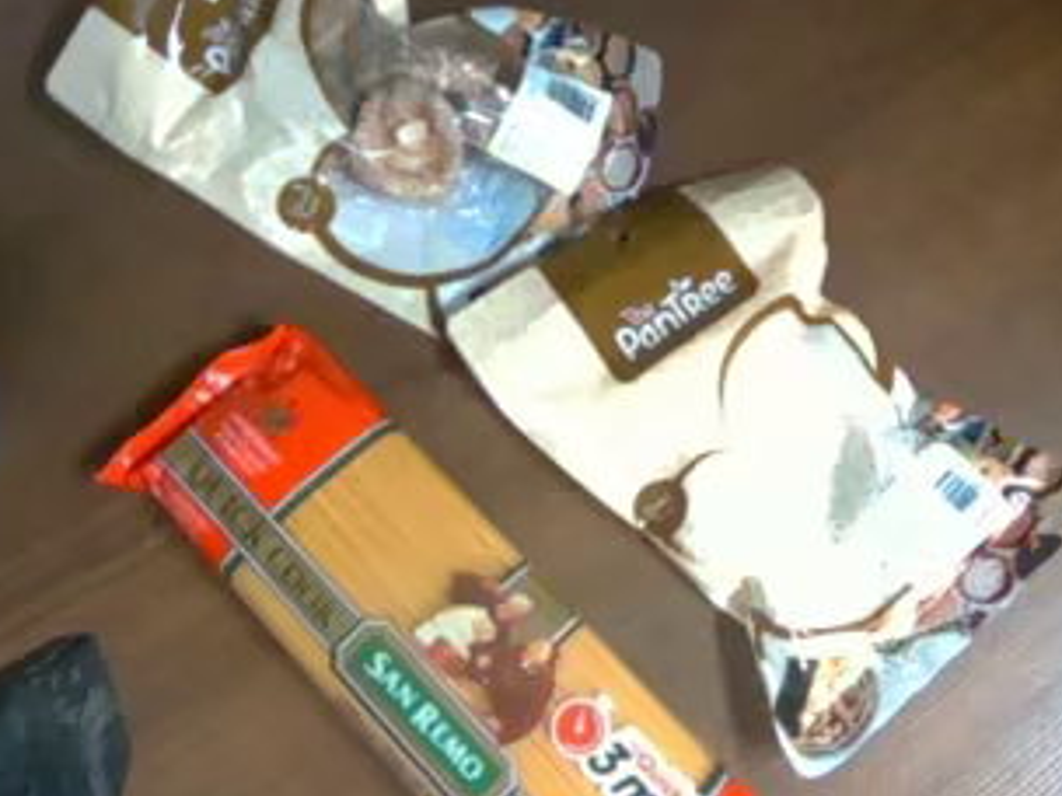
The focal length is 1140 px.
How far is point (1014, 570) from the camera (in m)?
0.43
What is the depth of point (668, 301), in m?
0.46
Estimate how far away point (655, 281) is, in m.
0.46
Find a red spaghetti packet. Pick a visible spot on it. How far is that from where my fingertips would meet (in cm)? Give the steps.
Where the fingertips would meet: pixel (683, 698), depth ≈ 9.5 cm
Red spaghetti packet: pixel (581, 794), depth ≈ 39.6 cm
Ahead = object depth - fingertip depth = 39.6 - 9.5 = 30.1 cm
Right of the fingertips ≈ -3.6 cm
Down from the fingertips ≈ 14.5 cm
Total distance = √(ahead² + right² + down²) = √(30.1² + (-3.6)² + 14.5²) = 33.6 cm
